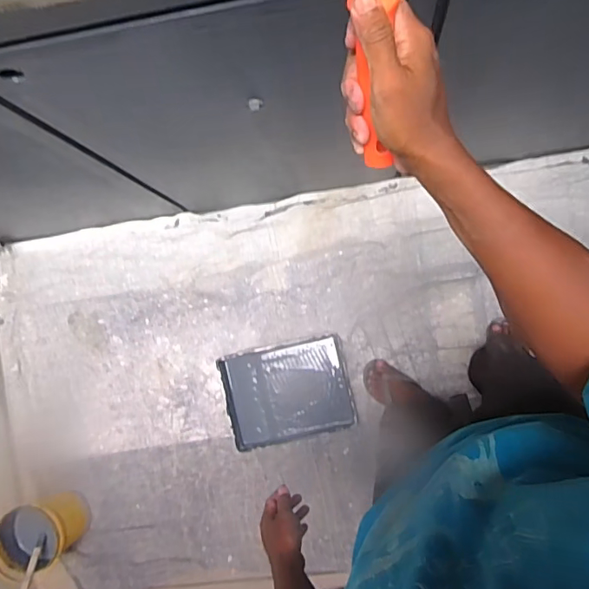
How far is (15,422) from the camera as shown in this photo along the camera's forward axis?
1466mm

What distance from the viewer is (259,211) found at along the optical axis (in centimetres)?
140.6

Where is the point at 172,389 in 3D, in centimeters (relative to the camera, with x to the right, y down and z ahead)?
(-35.7, 27.9, 141.6)

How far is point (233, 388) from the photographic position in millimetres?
1364

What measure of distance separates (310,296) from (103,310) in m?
0.606

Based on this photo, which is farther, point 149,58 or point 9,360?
point 9,360

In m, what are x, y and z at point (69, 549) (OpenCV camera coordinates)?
(-0.659, 0.750, 1.392)

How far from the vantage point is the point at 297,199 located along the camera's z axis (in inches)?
55.37

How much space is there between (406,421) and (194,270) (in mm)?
738

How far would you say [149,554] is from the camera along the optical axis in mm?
1376

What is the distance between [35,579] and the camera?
4.634ft

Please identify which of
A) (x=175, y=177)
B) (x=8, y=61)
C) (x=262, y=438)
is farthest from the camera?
(x=262, y=438)

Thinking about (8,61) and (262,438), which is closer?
(8,61)

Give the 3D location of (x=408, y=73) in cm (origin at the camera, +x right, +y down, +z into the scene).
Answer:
(7.7, -14.7, 33.5)

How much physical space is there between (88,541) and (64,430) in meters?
0.333

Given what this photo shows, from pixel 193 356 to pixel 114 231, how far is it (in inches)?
17.31

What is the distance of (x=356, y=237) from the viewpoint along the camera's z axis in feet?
4.573

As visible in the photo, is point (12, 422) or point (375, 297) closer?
point (375, 297)

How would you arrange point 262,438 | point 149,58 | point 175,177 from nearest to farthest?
point 149,58
point 175,177
point 262,438

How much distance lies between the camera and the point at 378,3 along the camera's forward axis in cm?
33.1

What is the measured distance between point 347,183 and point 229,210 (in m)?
0.344

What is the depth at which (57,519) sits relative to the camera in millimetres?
1325

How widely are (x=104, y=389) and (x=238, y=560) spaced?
641 mm
